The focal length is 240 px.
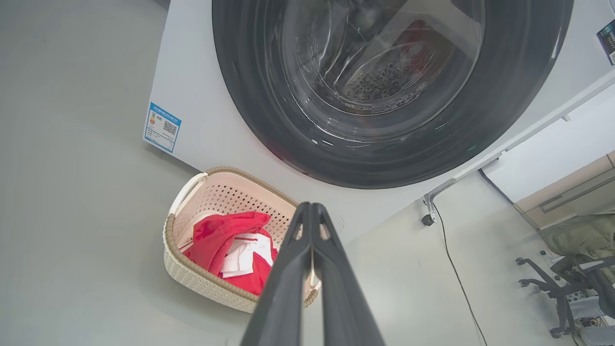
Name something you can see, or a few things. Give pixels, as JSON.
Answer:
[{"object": "office chair", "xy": [576, 278]}, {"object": "door", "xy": [384, 158]}]

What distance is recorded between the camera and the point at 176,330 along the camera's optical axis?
0.40 m

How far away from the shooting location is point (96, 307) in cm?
35.2

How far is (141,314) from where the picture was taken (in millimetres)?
381

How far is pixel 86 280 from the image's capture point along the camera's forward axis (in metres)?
0.36

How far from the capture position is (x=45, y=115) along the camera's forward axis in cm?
46.7

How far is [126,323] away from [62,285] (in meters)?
0.11

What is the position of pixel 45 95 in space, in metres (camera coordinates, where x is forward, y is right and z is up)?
(0.490, -0.582, 0.163)

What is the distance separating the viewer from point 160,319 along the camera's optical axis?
39.1cm

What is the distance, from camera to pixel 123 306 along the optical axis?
372mm

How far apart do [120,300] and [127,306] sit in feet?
0.05

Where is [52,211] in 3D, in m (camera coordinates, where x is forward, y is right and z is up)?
(0.390, -0.445, -0.074)

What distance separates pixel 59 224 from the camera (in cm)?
38.6
